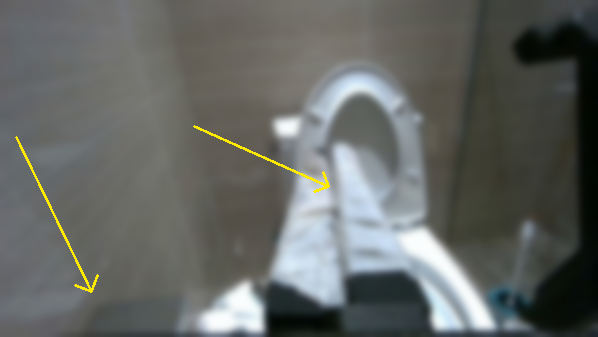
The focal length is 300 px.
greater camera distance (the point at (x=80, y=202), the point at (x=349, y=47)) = point at (x=349, y=47)
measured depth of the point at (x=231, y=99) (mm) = 1025
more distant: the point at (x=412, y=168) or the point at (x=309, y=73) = point at (x=309, y=73)
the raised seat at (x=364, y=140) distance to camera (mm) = 843
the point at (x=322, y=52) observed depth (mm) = 1000
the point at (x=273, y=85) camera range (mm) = 1026
